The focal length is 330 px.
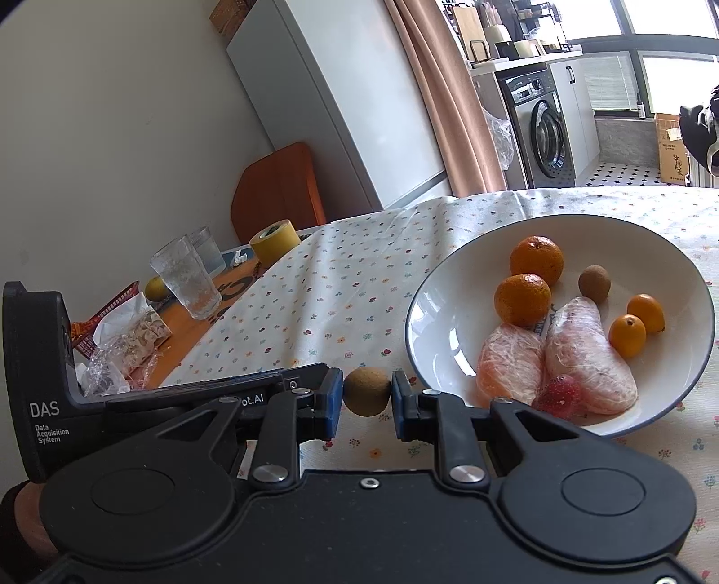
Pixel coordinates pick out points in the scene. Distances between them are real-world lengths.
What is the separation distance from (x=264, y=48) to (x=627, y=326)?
1.208m

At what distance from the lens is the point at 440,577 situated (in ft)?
0.108

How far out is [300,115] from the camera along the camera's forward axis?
3.181ft

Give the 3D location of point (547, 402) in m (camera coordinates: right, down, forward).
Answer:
(0.081, 0.048, 0.132)

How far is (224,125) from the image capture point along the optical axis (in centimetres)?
111.7

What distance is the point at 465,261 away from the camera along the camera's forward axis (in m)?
0.257

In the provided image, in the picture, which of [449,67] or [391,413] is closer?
[391,413]

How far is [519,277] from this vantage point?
0.661 ft

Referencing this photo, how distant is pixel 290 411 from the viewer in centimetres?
8.3

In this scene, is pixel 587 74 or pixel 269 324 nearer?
pixel 269 324

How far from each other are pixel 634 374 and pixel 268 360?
300mm

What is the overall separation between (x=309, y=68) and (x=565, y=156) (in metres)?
1.529

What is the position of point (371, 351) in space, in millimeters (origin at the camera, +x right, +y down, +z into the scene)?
(2, 43, 265)

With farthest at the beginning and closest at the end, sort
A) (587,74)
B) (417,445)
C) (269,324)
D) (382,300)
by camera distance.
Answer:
(587,74) > (269,324) > (382,300) > (417,445)

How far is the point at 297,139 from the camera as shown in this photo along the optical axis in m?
1.077

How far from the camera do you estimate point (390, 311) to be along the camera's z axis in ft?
0.985

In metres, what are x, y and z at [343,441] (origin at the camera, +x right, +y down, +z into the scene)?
(-0.016, 0.094, 0.203)

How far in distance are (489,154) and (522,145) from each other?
373mm

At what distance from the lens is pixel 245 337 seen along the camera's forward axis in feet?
1.185

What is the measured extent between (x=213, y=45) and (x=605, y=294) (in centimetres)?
152.0

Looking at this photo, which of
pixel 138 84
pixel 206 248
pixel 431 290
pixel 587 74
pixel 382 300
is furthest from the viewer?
pixel 587 74

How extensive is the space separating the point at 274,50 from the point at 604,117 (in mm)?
2306

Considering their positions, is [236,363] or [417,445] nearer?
[417,445]
